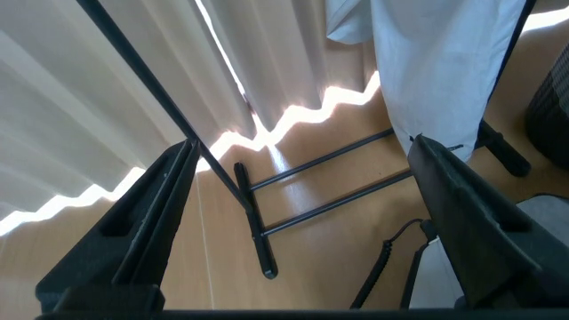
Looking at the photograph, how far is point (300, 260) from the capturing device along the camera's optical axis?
2.688 feet

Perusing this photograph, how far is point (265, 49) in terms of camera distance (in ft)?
2.68

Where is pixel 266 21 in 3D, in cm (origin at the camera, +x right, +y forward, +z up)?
(-3.7, 73.7, 35.7)

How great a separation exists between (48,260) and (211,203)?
571 millimetres

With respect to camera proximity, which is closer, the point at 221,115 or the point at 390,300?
the point at 390,300

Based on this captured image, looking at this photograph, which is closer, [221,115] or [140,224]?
[140,224]

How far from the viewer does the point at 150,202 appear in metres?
0.14

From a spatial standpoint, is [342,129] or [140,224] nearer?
[140,224]

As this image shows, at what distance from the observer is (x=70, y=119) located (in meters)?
0.79

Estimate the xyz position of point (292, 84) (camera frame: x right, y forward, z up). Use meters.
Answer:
(0.040, 0.945, 0.247)

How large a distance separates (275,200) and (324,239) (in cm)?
20.5

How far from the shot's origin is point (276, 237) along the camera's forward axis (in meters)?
0.87

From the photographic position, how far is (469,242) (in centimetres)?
12.9

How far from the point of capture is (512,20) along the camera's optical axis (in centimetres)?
34.8

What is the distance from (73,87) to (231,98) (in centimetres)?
40.1

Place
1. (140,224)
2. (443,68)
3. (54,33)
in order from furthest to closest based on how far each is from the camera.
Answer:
(54,33)
(443,68)
(140,224)

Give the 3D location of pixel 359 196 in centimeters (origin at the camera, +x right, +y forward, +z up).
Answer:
(23.9, 87.2, -11.2)

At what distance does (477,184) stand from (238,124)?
34.25 inches

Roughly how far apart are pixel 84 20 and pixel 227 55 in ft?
1.08

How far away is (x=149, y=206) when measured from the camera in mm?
138

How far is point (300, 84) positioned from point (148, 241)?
2.861 ft

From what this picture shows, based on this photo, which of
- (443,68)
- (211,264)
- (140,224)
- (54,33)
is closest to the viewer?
(140,224)

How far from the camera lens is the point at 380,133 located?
0.96m
